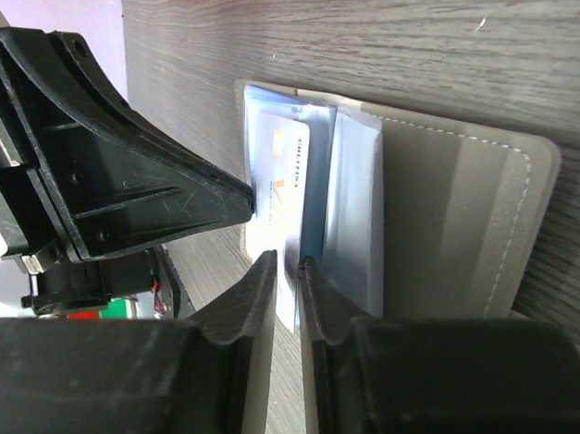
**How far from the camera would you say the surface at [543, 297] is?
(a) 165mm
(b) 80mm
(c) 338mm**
b

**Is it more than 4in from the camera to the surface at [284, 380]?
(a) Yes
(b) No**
a

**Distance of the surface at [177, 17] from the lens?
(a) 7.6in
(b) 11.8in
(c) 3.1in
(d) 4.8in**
b

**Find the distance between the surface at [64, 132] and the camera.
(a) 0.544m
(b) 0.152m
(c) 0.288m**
b

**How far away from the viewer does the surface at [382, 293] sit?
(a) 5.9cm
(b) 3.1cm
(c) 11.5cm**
c

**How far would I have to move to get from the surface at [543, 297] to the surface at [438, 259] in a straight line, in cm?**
2.8cm

